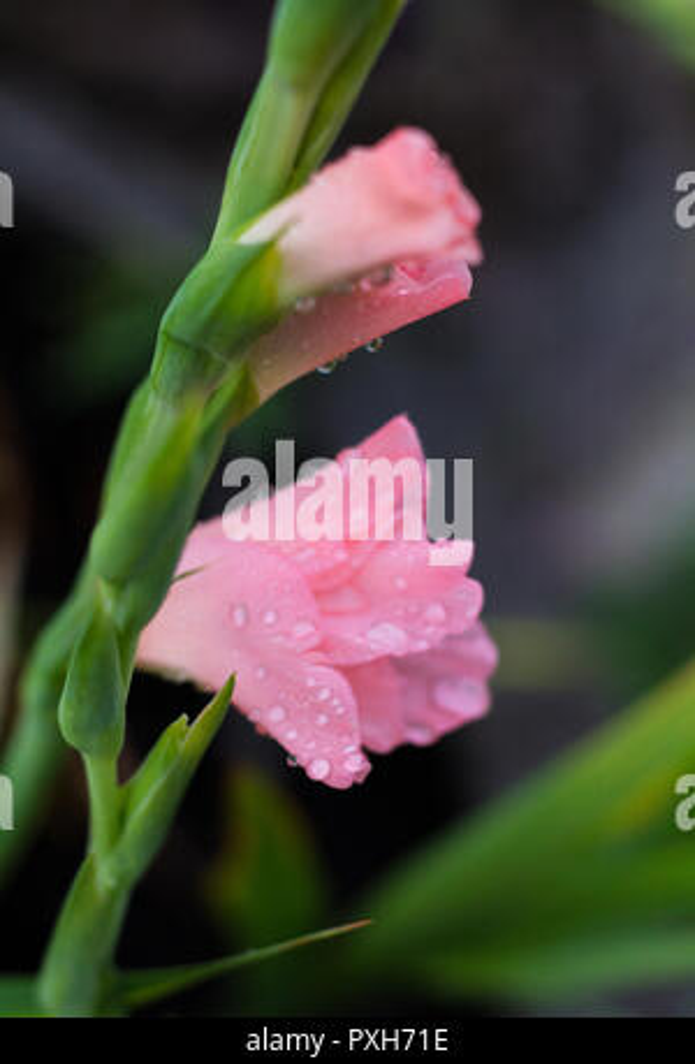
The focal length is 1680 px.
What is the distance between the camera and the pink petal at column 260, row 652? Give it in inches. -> Estimated at 11.3 inches.
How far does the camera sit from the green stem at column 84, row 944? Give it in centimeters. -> The green stem at column 84, row 944 sits about 31.4 centimeters away.
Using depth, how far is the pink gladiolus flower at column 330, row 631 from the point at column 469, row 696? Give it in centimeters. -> roughly 4.0 centimeters
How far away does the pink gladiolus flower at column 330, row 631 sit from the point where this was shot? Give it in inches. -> Maybe 11.1 inches.
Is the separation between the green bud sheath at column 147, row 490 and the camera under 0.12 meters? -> no
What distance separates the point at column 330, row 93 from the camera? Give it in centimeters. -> Close to 26.7 centimeters.
